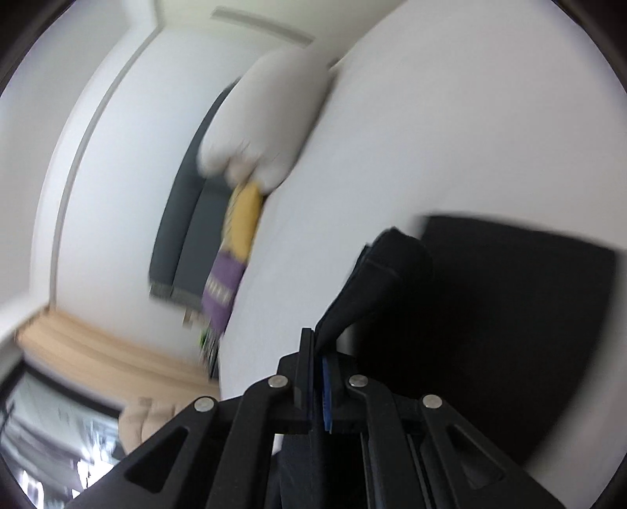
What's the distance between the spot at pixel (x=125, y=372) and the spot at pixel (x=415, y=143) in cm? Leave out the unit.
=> 213.3
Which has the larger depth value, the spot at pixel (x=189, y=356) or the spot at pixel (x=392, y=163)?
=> spot at pixel (x=189, y=356)
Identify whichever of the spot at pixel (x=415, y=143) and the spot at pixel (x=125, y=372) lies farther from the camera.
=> spot at pixel (x=125, y=372)
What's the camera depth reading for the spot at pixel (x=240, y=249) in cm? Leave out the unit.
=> 119.1
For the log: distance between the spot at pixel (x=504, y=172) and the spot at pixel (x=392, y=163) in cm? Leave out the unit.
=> 16.4
